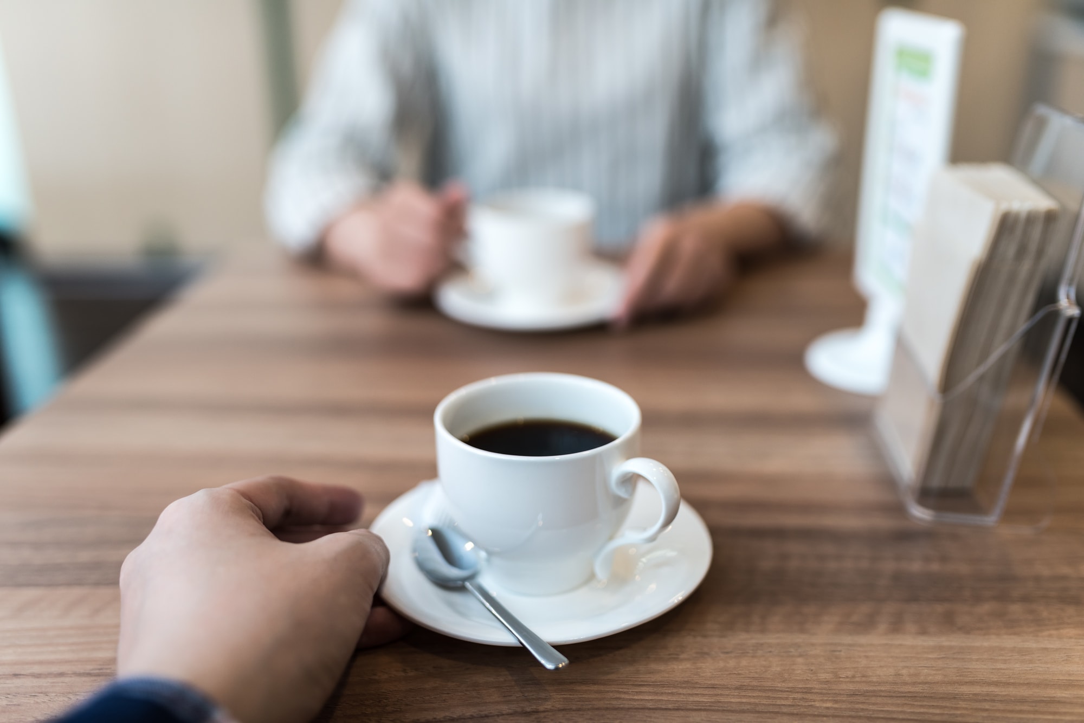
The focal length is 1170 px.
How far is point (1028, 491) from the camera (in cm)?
60.8
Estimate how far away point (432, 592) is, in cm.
50.9
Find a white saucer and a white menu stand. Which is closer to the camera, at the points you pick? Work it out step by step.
White saucer: at (553, 612), depth ~ 49.9 cm
White menu stand: at (893, 186), depth ~ 73.1 cm
Comparison: 49.9 < 73.1
Closer to the camera: white saucer
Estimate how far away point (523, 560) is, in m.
0.501
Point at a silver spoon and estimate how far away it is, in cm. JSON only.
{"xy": [462, 573], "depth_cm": 51.4}
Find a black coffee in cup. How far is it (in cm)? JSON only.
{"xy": [537, 438], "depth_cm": 54.2}
